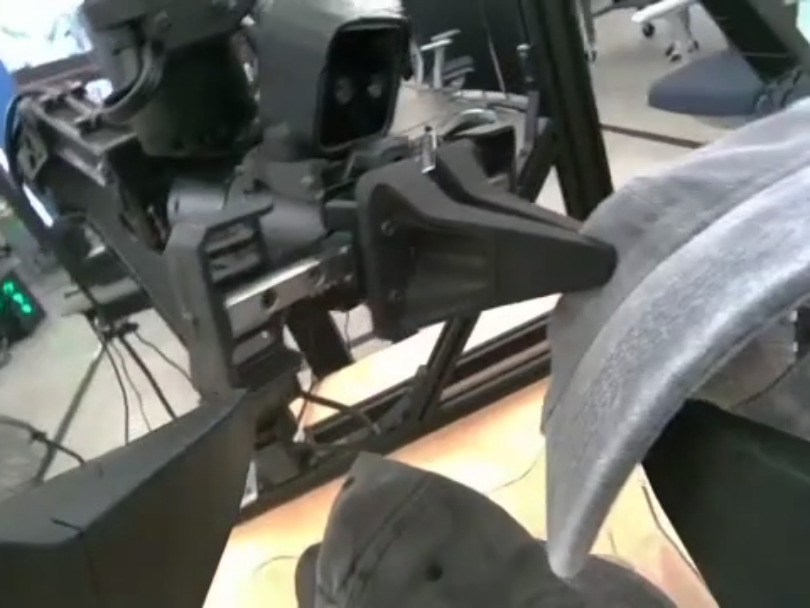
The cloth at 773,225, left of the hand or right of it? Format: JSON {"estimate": "right"}
